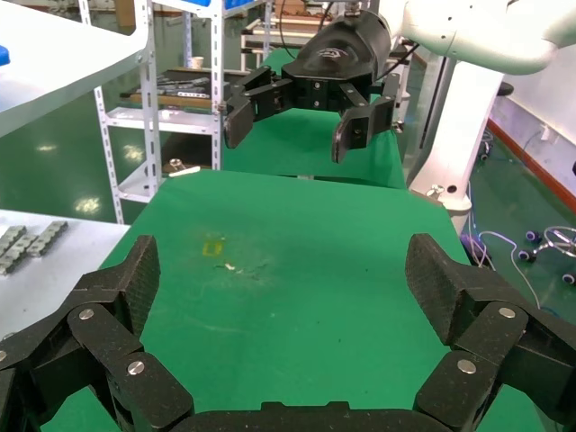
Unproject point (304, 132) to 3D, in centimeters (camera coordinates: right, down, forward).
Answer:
(6.2, -32.9, 156.4)

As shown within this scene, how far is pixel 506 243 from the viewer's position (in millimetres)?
2364

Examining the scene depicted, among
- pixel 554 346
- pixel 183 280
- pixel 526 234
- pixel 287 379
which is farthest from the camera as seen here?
pixel 526 234

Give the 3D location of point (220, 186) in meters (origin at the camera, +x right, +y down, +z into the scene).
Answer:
(-0.146, -0.062, 0.828)

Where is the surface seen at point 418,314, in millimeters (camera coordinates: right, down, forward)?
(186, 142, 578)

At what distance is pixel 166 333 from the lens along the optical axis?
1.620 feet

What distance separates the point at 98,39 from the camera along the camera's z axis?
0.633 m

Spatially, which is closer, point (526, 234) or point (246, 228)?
point (246, 228)

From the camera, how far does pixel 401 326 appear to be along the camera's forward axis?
0.554m

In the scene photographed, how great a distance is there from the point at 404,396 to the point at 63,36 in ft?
2.336

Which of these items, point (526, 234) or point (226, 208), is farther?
point (526, 234)

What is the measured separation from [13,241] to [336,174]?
1.224m

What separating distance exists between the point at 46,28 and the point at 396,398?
73.7cm

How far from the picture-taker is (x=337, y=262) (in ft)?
2.154

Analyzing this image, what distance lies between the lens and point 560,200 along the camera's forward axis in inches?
112.59

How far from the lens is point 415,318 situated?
1.870ft

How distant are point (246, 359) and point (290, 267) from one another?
188mm

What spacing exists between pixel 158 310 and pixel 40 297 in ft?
0.943

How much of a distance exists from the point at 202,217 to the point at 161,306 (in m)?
0.231

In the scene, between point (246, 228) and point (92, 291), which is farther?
point (246, 228)

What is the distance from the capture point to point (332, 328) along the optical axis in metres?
0.537

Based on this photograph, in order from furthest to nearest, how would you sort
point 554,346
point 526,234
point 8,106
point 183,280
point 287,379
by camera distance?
point 526,234, point 183,280, point 287,379, point 8,106, point 554,346

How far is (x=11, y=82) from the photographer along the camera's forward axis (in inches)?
17.00
